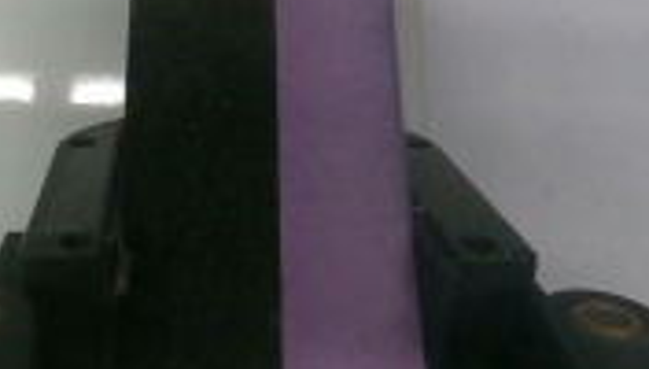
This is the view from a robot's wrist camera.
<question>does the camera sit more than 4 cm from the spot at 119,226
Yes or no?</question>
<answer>Yes.</answer>
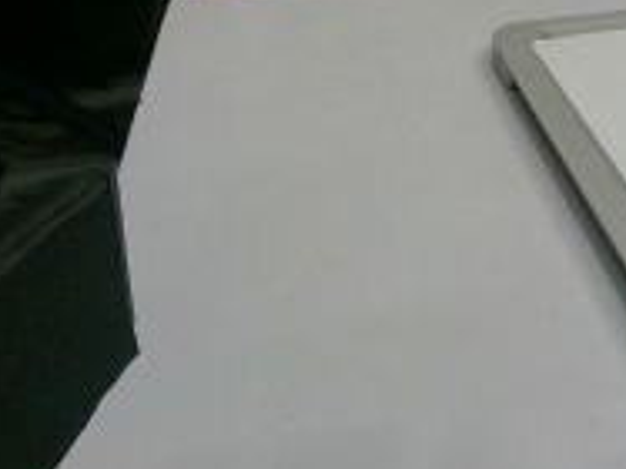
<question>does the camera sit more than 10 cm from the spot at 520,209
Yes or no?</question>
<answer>Yes.</answer>
